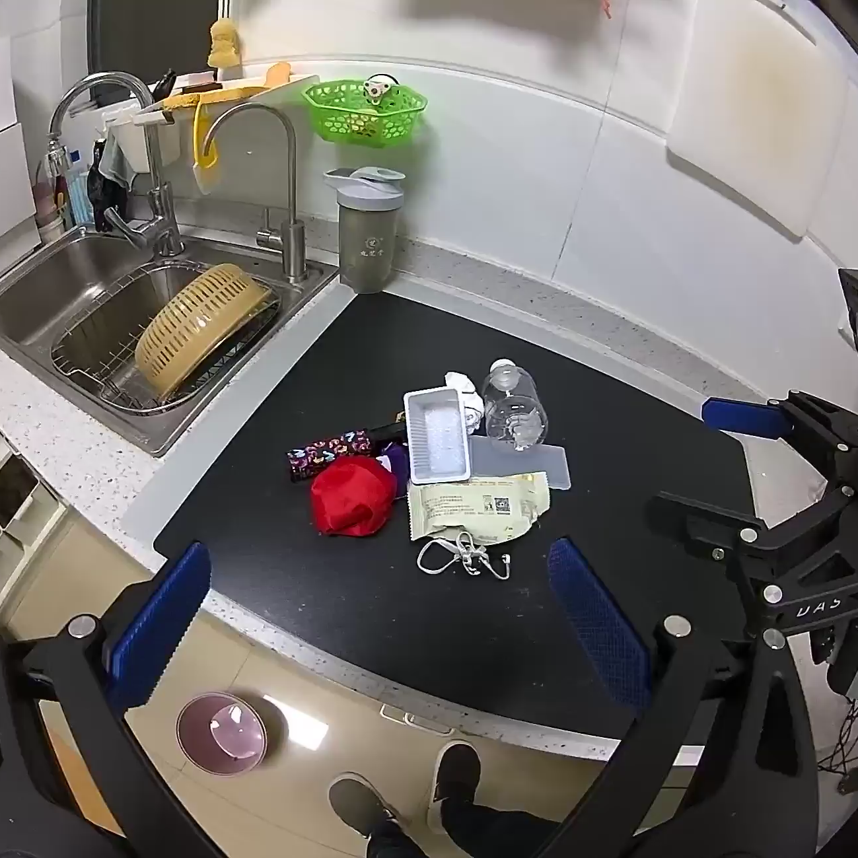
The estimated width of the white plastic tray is 5.4 centimeters.
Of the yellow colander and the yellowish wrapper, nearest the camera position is the yellowish wrapper.
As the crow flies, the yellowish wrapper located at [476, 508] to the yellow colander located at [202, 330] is 33.4 centimeters.
